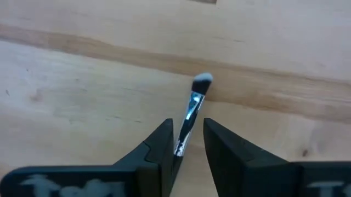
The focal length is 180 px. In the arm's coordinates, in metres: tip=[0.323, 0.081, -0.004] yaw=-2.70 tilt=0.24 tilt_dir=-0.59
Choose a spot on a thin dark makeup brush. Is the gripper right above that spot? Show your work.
Thin dark makeup brush: pixel (193, 107)
Where the gripper would land: (191, 124)
Gap right in the image ≈ 0.001 m
Gap up in the image ≈ 0.011 m
Image right, in the arm's axes = (cos(yaw), sin(yaw)) = (cos(-2.70), sin(-2.70)) = (-0.904, -0.427)
Image up, in the arm's axes = (-sin(yaw), cos(yaw)) = (0.427, -0.904)
Move = gap right × image right + gap up × image up = 0.001 × (-0.904, -0.427) + 0.011 × (0.427, -0.904) = (0.004, -0.010) m
Goal = tip + move = (0.323, 0.081) + (0.004, -0.010) = (0.327, 0.071) m
Length of the move = √(0.004² + (-0.010)²) = 0.011 m
Lined up (within 0.02 m)? 0.011 < 0.02, so yes
